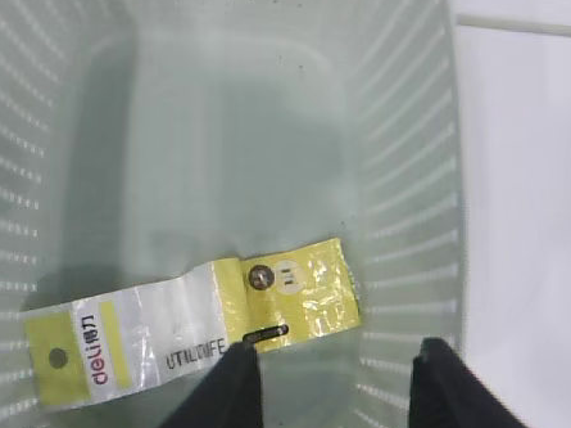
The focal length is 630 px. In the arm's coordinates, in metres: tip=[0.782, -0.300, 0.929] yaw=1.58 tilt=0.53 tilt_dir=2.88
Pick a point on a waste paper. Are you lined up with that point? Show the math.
Waste paper: at (185, 320)
Spot straight below the gripper: (275, 316)
Offset right in the picture ≈ -0.035 m
Offset up in the picture ≈ -0.001 m
Picture right, in the arm's axes = (cos(yaw), sin(yaw)) = (cos(1.58), sin(1.58)) = (-0.009, 1.000)
Picture up, in the arm's axes = (-sin(yaw), cos(yaw)) = (-1.000, -0.009)
Move = offset right * picture right + offset up * picture up = -0.035 * (-0.009, 1.000) + (-0.001) * (-1.000, -0.009) = (0.001, -0.035) m
New position = tip + move = (0.782, -0.300) + (0.001, -0.035) = (0.783, -0.335) m
Length of the move = sqrt(0.001^2 + (-0.035)^2) = 0.035 m
Lined up (within 0.02 m)? 0.035 >= 0.02, so no
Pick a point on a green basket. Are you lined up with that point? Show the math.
Green basket: at (402, 97)
Spot straight below the gripper: (275, 316)
Offset right in the picture ≈ 0.043 m
Offset up in the picture ≈ 0.080 m
Picture right, in the arm's axes = (cos(yaw), sin(yaw)) = (cos(1.58), sin(1.58)) = (-0.009, 1.000)
Picture up, in the arm's axes = (-sin(yaw), cos(yaw)) = (-1.000, -0.009)
Move = offset right * picture right + offset up * picture up = 0.043 * (-0.009, 1.000) + 0.080 * (-1.000, -0.009) = (-0.080, 0.042) m
New position = tip + move = (0.782, -0.300) + (-0.080, 0.042) = (0.702, -0.258) m
Length of the move = sqrt((-0.080)^2 + 0.042^2) = 0.090 m
Lined up (within 0.02 m)? 0.090 >= 0.02, so no
